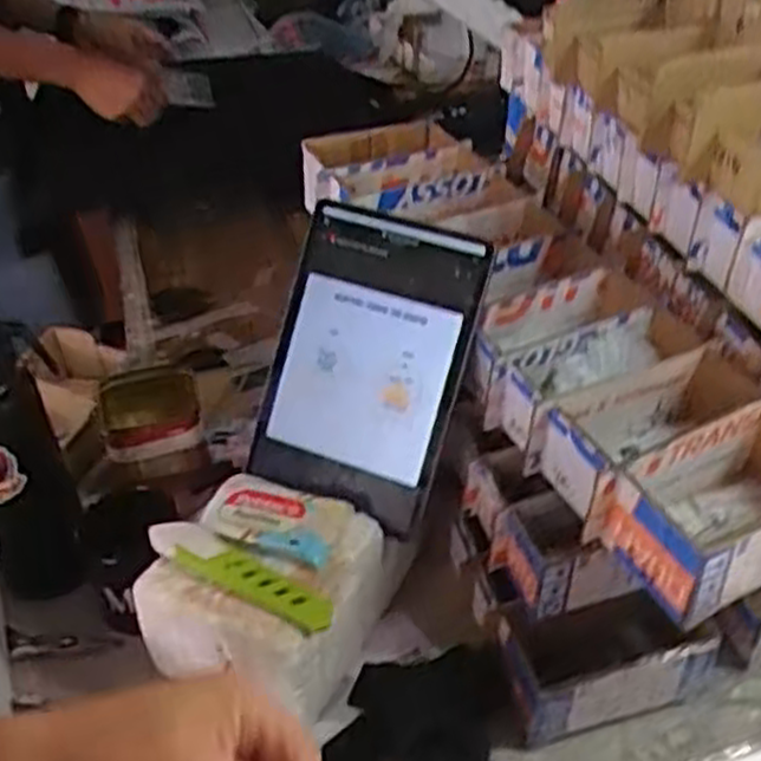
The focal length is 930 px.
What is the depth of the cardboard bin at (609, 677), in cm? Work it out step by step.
Edges: (510, 687), (715, 624)
Physical size ≈ 17.0 cm
Size in the image = √((715 − 510)² + (687 − 624)²) = 214 px
Distance = focal length × physical size / size in the image = 930 × 17.0 / 214 = 73.9 cm
